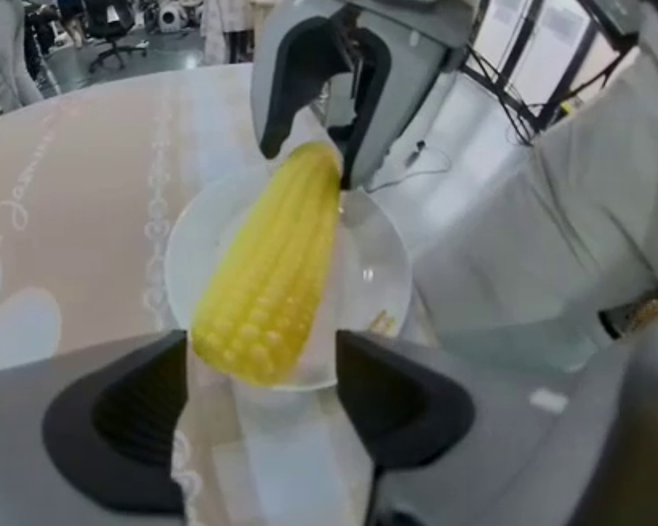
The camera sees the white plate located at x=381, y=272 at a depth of 15.7 centimeters.
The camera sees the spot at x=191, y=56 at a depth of 169.1 centimeters.
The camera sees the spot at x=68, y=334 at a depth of 9.0 centimeters.
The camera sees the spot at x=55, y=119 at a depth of 14.2 centimeters.
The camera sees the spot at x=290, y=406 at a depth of 11.7 centimeters.
